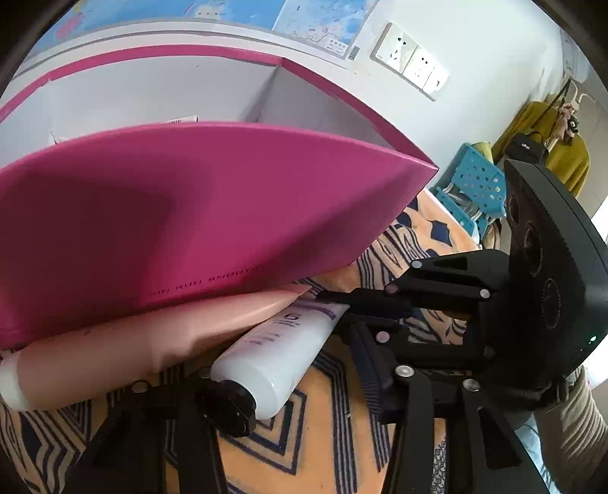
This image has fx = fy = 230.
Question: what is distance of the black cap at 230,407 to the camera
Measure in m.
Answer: 0.062

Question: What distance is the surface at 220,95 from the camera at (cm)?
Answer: 20.5

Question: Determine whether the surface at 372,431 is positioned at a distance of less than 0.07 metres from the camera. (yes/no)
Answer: No

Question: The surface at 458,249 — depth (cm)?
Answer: 30.8

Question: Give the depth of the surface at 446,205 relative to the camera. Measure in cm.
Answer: 73.1

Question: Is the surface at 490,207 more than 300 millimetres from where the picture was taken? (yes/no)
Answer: Yes

